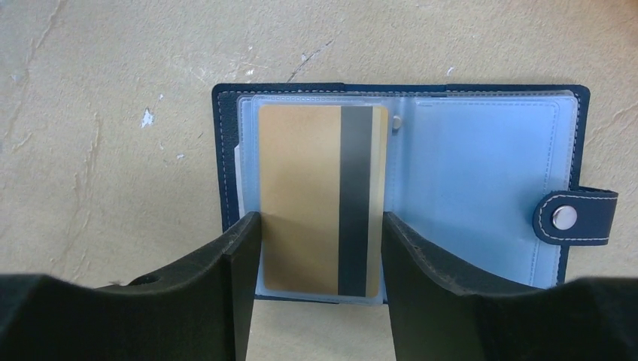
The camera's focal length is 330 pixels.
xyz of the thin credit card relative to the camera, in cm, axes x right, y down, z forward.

(-0.1, -1.9, 13.5)

